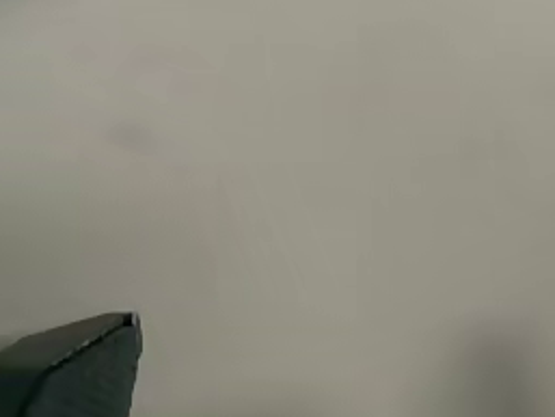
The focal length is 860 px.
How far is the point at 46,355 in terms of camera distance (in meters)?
0.077

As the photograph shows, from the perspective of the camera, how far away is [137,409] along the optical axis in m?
0.099

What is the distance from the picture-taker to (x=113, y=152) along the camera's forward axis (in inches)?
4.98

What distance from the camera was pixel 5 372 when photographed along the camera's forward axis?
7.4 centimetres

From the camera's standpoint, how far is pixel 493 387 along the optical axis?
124 mm
